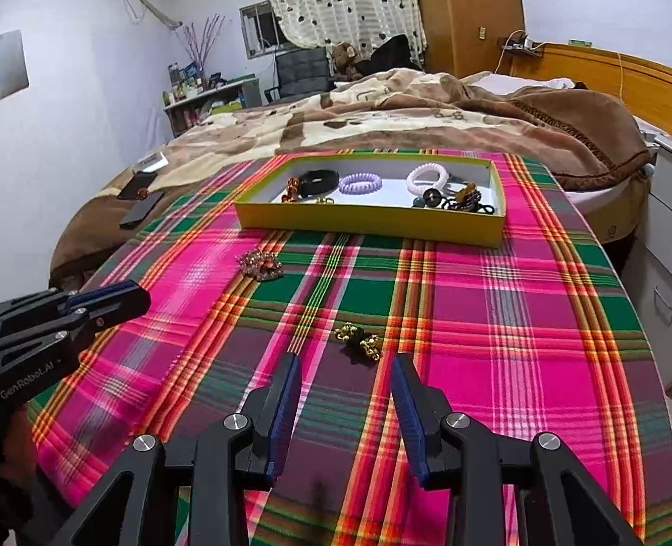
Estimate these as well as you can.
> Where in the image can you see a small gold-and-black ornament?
(358, 342)
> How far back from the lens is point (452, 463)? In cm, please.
About 6.4 cm.
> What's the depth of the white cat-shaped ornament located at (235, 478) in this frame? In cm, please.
No white cat-shaped ornament in view, so I can't say.
